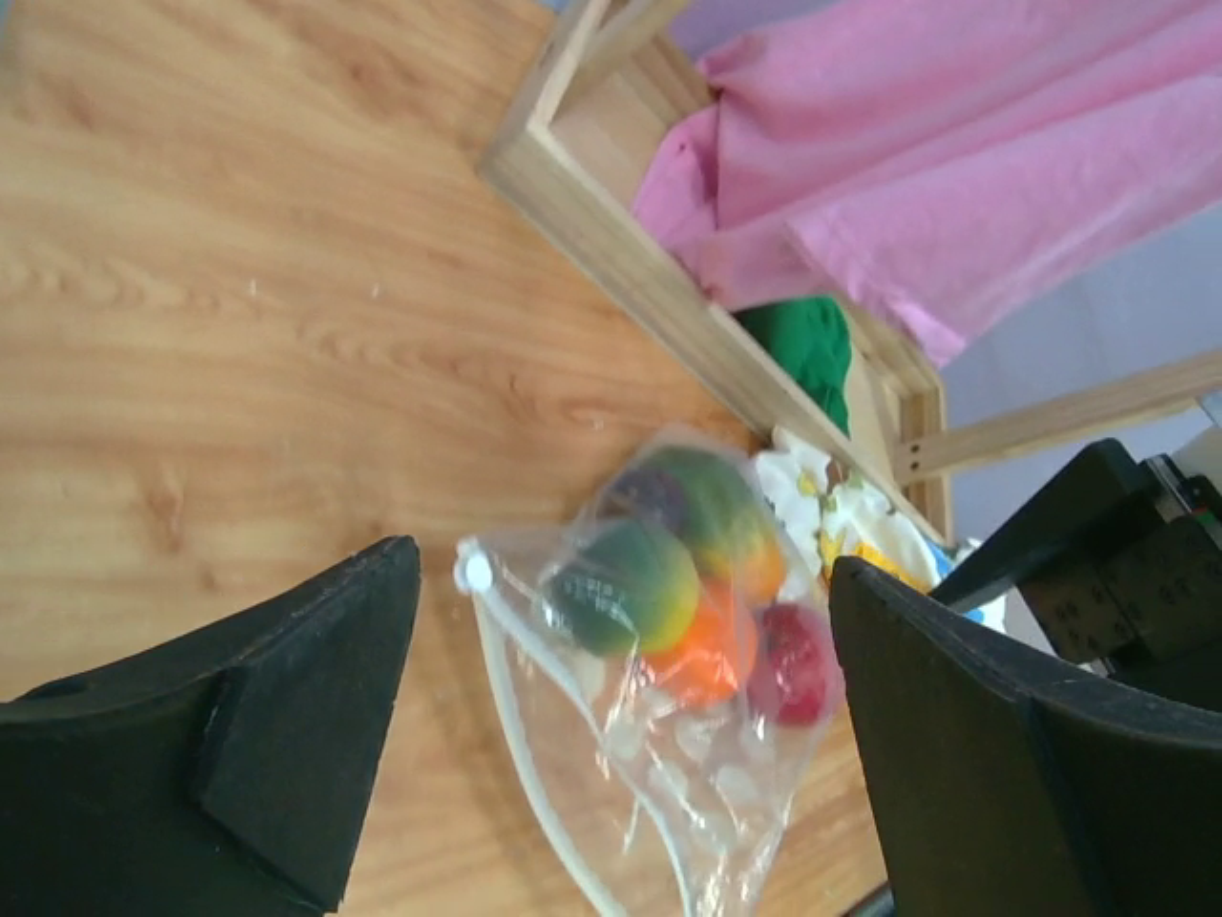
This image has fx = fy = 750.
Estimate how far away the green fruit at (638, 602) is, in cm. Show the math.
True span ≈ 7.1 cm
Edges: (583, 546), (676, 640)
Span in the image = sqrt((676 - 583)^2 + (640 - 546)^2) = 132 px
Distance = focal length * true span / span in the image = 750 * 7.1 / 132 = 40.3 cm
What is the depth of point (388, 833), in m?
0.323
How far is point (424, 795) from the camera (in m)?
0.339
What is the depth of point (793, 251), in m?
0.448
